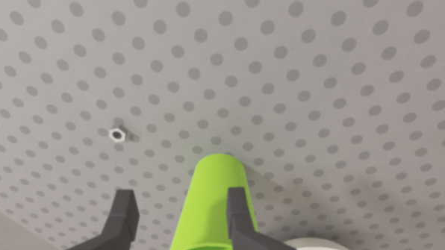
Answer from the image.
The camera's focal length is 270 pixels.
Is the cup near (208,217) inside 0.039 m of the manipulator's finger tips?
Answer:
no
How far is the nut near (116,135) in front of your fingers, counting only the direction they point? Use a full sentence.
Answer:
The approach-axis offset between the TCP and the nut near (116,135) is 4.0 in.
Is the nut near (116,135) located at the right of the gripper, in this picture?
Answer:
no
